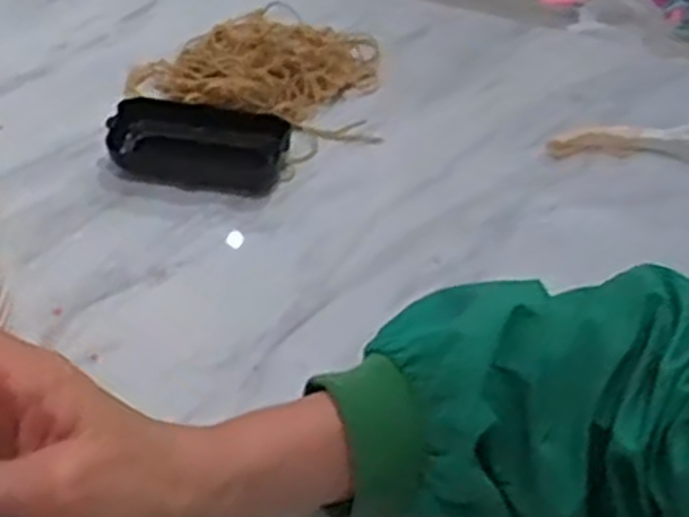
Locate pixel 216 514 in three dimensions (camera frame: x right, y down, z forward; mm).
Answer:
(-47, 95, 364)

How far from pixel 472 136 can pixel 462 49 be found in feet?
0.259

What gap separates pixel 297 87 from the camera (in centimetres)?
65.5

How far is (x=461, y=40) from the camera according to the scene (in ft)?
2.319

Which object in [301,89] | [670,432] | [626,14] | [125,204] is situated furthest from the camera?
[626,14]

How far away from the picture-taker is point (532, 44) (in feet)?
2.351

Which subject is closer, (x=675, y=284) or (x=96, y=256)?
(x=675, y=284)

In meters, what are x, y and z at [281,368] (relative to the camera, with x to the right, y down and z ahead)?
(-0.033, 0.057, 0.513)

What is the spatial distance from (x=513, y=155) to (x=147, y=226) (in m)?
0.245

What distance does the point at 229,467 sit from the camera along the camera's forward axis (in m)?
0.365

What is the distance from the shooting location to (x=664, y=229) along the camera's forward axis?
61.0cm

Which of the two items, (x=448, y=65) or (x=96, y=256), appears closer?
(x=96, y=256)

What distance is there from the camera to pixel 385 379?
0.412 meters

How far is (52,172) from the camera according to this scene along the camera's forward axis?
0.593m

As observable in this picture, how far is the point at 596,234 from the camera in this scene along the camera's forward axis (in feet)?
2.004

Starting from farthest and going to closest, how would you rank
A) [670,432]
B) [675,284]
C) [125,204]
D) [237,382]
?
[125,204] → [237,382] → [675,284] → [670,432]

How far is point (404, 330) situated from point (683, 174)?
11.29 inches

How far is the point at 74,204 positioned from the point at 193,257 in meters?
0.084

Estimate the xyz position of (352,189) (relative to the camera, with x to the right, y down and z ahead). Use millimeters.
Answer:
(5, -43, 617)

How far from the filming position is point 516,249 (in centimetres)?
60.5

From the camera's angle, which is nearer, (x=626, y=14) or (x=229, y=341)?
(x=229, y=341)

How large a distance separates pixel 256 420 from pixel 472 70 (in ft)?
1.240

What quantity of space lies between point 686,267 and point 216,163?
11.66 inches
